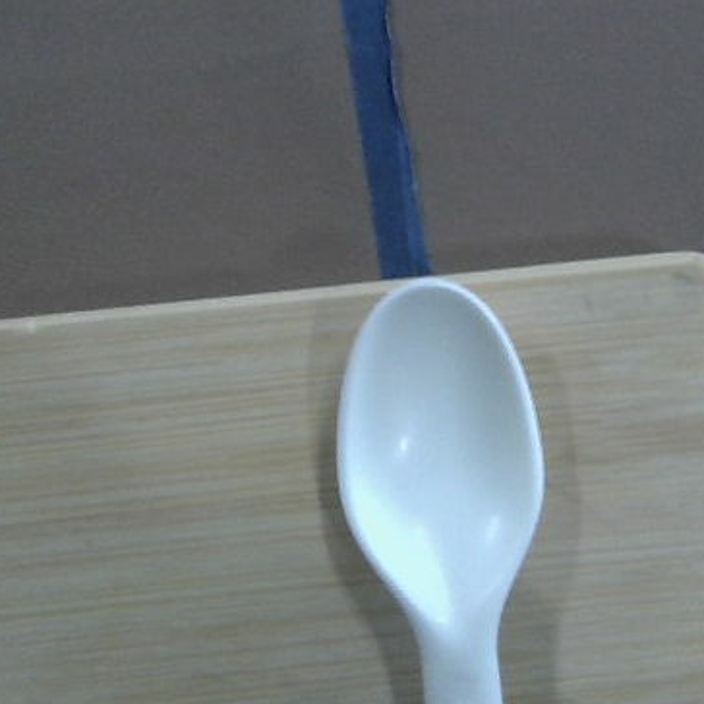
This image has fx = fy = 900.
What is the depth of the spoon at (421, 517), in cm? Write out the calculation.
Physical span: about 3.1 cm
Edge pixels: (347, 517), (538, 517)
Apparent span = 538 - 347 = 191 px
Depth = focal length * physical span / apparent span = 900 * 3.1 / 191 = 14.6 cm
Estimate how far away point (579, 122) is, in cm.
17.2
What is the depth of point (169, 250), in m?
0.171
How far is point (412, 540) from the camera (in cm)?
14.4
